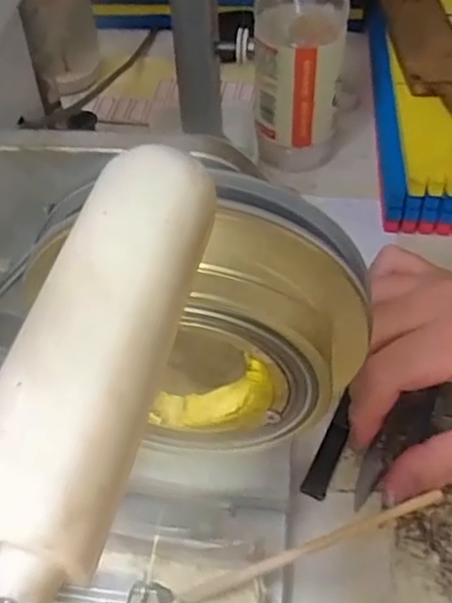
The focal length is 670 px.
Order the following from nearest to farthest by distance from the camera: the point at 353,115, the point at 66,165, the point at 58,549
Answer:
the point at 58,549, the point at 66,165, the point at 353,115

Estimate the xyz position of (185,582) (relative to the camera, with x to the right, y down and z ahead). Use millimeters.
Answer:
(-18, 120, 301)

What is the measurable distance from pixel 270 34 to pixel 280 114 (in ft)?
0.199

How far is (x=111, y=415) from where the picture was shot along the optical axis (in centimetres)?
10.1

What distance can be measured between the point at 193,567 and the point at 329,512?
0.261 ft

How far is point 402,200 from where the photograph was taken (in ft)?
1.475

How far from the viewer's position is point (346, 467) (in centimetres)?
36.1

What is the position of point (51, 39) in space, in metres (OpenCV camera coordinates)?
(-0.114, -0.171, 0.423)

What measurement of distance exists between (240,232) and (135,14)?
1.655ft

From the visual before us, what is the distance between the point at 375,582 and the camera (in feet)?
1.081

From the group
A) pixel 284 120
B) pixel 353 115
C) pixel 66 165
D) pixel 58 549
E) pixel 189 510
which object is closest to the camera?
pixel 58 549

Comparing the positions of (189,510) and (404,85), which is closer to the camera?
(189,510)

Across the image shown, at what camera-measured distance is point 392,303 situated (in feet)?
1.155

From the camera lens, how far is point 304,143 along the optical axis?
491 mm

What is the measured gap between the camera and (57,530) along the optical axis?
3.54 inches

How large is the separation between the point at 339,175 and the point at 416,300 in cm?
18.8

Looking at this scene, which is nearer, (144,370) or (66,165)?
(144,370)

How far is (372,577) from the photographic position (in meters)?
0.331

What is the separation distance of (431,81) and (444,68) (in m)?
0.015

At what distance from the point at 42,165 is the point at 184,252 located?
0.373 feet

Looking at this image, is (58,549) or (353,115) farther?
(353,115)

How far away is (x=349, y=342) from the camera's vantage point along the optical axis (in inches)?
9.21

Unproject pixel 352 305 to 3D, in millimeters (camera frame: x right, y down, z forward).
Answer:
(41, 1, 221)
